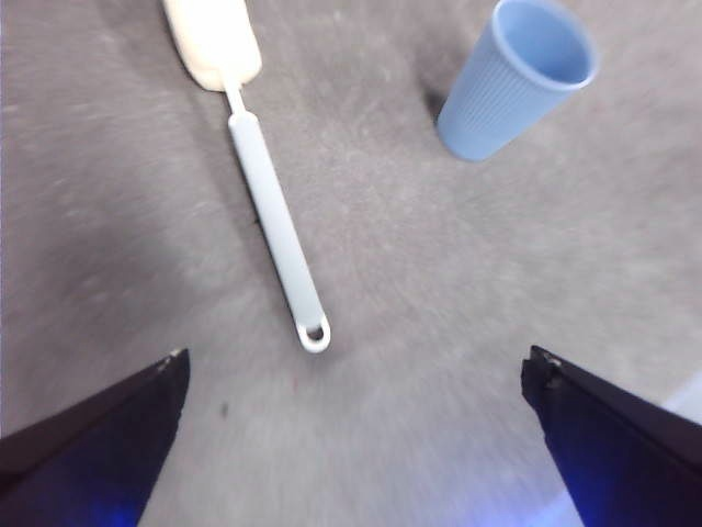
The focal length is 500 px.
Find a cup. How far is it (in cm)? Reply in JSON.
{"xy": [532, 57], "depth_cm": 39.1}
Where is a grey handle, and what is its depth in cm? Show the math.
Location: (267, 192)
Edge pixels: (240, 113), (320, 350)
Size in pixels = √((320 − 240)² + (350 − 113)²) = 250 px
Physical size ≈ 16.7 cm
Depth = focal length × physical size / size in pixels = 500 × 16.7 / 250 = 33.4 cm
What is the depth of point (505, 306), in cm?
37.4
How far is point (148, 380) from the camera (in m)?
0.11
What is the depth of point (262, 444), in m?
0.28
